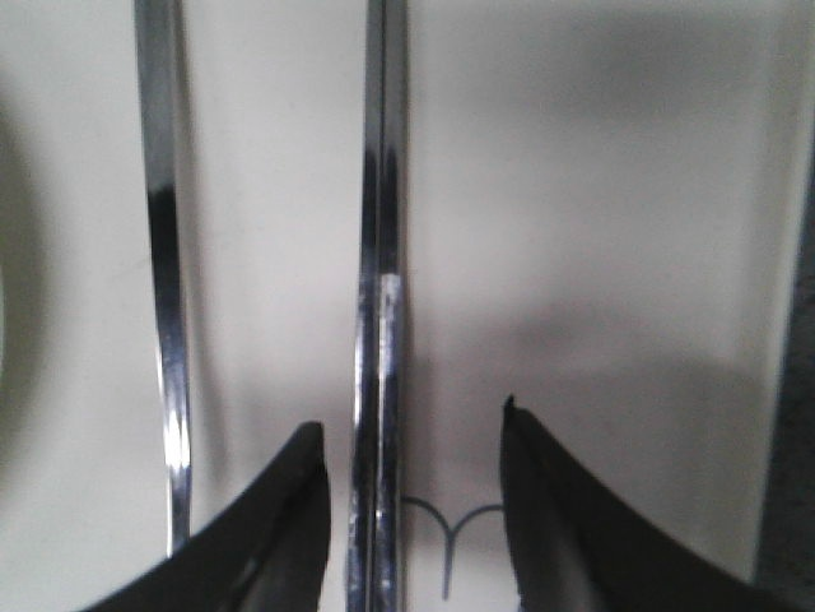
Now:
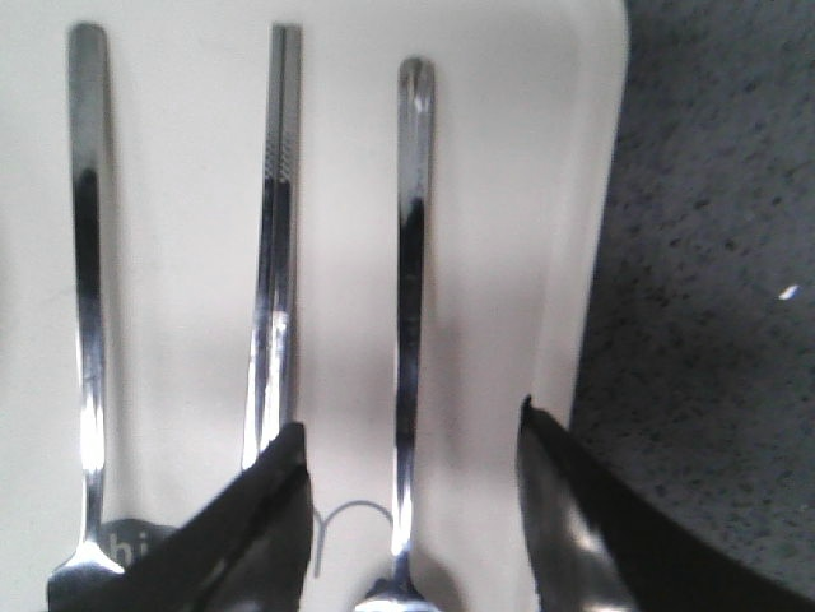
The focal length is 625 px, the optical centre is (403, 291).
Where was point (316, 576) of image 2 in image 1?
[445, 599]
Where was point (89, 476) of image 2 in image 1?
[174, 479]
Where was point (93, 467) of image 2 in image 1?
[178, 468]
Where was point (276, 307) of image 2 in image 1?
[385, 269]
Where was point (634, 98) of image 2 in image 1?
out of view
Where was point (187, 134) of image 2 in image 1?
[273, 67]
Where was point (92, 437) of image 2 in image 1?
[176, 433]
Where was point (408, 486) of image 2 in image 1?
hidden
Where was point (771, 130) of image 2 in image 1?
out of view
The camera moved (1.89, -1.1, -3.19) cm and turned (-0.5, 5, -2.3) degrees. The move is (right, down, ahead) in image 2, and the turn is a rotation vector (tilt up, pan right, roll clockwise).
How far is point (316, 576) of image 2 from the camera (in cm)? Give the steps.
In image 1: (445, 599)
Lens distortion: small
With the camera's turn undone = (445, 599) rotated by (0.5, -5, 2.3) degrees = (378, 592)
Disparity in x = 378 - 316 = 62 px
Pixels from centre = 378 - 403 = -25 px
Depth = (focal length * move right - pixels from centre * move ahead) / disparity = (625 * 1.89 - (-25) * (-3.19)) / 62 = (1181.25 - 79.75) / 62 = 1101.5 / 62 = 17.8 cm
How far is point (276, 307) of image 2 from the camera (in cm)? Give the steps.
In image 1: (385, 269)
Lens distortion: small
With the camera's turn undone = (385, 269) rotated by (0.5, -5, 2.3) degrees = (331, 262)
Disparity in x = 331 - 276 = 55 px
Pixels from centre = 331 - 403 = -72 px
Depth = (focal length * move right - pixels from centre * move ahead) / disparity = (625 * 1.89 - (-72) * (-3.19)) / 55 = (1181.25 - 229.68) / 55 = 951.57 / 55 = 17.3 cm
